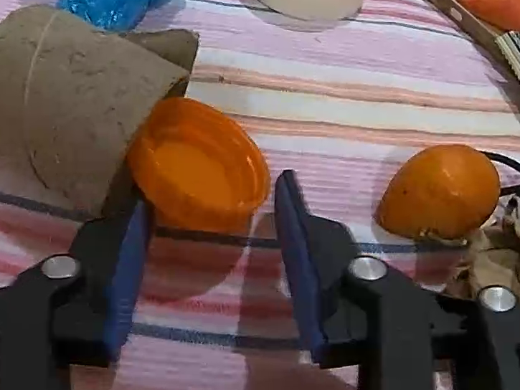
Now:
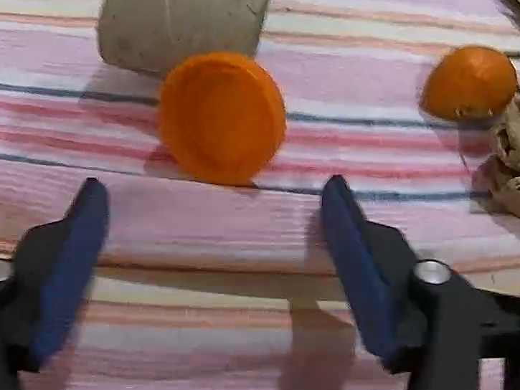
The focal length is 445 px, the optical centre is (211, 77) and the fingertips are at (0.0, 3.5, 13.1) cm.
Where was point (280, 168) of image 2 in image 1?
[187, 307]
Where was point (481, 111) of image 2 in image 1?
[450, 234]
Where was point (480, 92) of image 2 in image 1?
[451, 213]
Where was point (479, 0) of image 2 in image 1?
[465, 64]
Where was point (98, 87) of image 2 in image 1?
out of view
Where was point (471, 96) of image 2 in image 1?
[440, 217]
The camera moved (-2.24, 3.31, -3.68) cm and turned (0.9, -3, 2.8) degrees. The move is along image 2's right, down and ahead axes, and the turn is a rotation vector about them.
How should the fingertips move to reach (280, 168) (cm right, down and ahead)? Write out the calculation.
Match in image 1: (187, 307)
Lens distortion: too large to triangulate
Estimated depth: about 14.3 cm
Right of the camera = (x - centre x) * depth / focal length = (280 - 211) * 14.3 / 445 = 2.2 cm
Down from the camera = (y - centre y) * depth / focal length = (168 - 77) * 14.3 / 445 = 2.9 cm
Offset = (right, down, depth) - fingertips = (2.2, 2.9, 14.3) - (0.0, 3.5, 13.1) = (2.2, -0.6, 1.2) cm
If I closed now, would that point be between the fingertips? maybe
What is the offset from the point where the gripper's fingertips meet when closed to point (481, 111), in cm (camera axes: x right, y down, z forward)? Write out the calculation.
Match in image 1: (450, 234)
Lens distortion: too large to triangulate
Estimated depth: about 14.9 cm
Right of the camera: about 10.5 cm
Down from the camera: about 1.3 cm
Offset = (right, down, depth) - fingertips = (10.5, 1.3, 14.9) - (0.0, 3.5, 13.1) = (10.5, -2.2, 1.8) cm
If I closed now, would that point be between the fingertips? no
